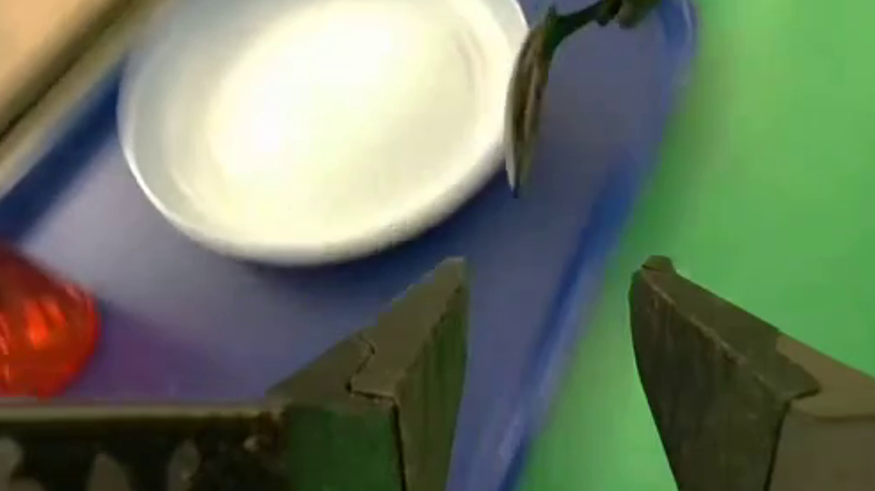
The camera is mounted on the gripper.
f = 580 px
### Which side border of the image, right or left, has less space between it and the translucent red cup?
left

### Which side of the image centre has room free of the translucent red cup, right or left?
right

